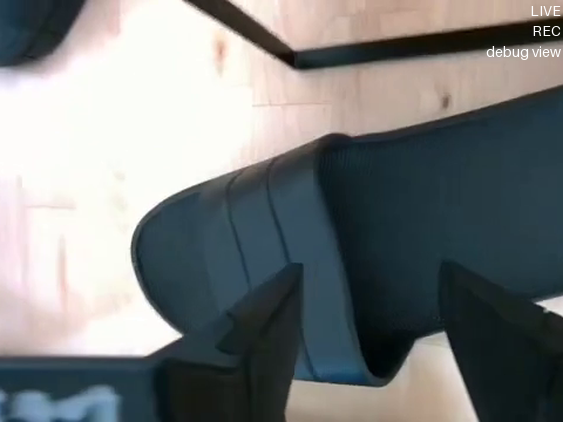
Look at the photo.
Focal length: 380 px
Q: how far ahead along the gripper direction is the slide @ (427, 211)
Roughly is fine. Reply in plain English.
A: The slide @ (427, 211) is 58 mm ahead.
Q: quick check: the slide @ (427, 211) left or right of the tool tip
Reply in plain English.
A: Right.
